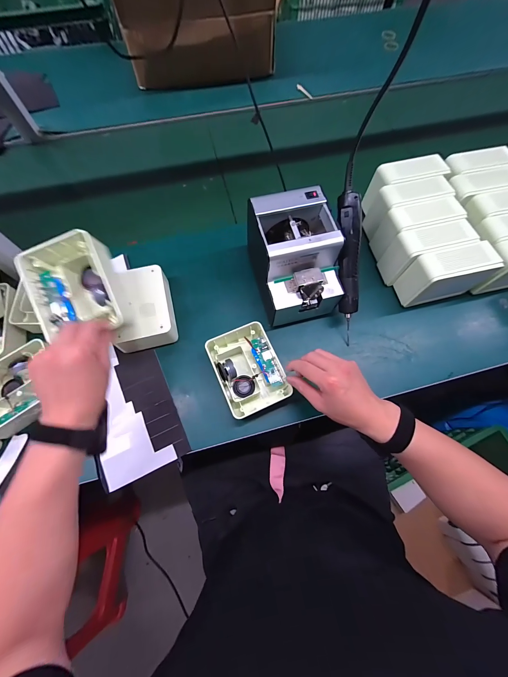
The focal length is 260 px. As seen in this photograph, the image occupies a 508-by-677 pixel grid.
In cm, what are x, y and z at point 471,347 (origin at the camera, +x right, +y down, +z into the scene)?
(42.9, 1.8, 51.8)

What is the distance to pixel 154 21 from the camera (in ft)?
2.111

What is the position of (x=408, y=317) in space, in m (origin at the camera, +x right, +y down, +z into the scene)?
(0.307, -0.041, 0.523)

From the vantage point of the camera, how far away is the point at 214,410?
0.470 meters

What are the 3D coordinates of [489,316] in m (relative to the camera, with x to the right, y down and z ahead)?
(0.483, -0.045, 0.538)

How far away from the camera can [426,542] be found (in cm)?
79.9

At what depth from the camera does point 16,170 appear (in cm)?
65.1

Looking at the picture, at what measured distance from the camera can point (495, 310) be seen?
0.538 metres

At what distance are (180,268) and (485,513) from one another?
23.69 inches

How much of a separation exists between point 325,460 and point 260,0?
115.0cm

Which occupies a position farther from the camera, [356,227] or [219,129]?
[219,129]

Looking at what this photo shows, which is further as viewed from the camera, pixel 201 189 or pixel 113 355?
pixel 201 189

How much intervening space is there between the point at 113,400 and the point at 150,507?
32.35 inches

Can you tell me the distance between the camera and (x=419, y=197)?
491mm

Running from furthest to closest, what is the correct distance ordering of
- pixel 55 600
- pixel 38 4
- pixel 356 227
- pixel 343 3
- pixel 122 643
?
pixel 343 3 > pixel 38 4 > pixel 122 643 > pixel 356 227 > pixel 55 600

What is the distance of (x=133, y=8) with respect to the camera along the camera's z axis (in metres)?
0.620

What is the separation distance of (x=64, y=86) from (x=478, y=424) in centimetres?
167.0

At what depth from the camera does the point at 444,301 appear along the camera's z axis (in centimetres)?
53.3

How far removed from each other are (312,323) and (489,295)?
37.1 centimetres

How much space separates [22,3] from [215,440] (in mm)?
1883

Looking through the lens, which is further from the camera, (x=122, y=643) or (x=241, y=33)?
(x=122, y=643)

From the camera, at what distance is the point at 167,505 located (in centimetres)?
100.8

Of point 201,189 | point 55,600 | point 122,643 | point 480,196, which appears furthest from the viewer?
point 122,643
